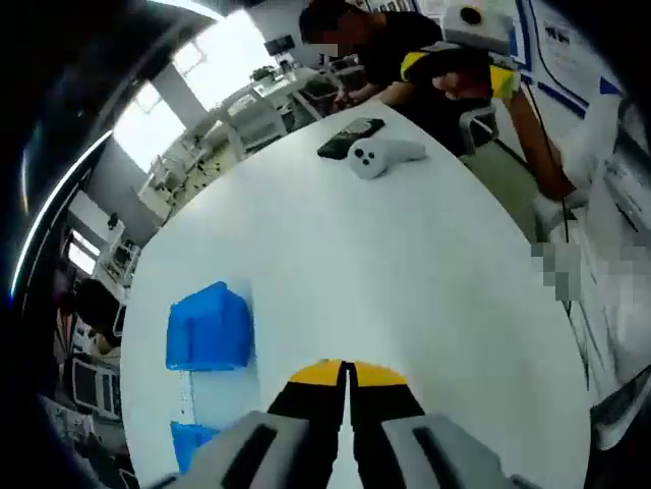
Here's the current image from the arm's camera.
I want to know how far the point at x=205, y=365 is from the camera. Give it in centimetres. 23.3 cm
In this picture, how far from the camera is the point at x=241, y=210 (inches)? 17.3 in
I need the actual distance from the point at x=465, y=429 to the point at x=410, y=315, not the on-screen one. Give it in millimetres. 147 mm
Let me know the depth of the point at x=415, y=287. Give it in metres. 0.236 m
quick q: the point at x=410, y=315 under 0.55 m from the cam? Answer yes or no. Yes
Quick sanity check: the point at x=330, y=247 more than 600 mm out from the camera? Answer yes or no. No
